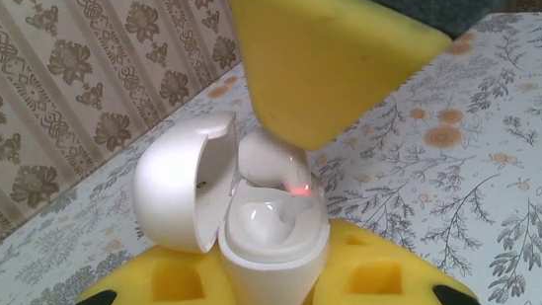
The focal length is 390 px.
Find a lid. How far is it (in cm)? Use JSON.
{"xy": [188, 169], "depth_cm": 6.4}
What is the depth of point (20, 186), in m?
0.57
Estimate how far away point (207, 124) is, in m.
0.08
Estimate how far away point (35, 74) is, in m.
0.56
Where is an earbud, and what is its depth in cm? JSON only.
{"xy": [271, 162], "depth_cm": 8.3}
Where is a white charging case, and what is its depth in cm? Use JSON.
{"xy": [192, 198], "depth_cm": 6.2}
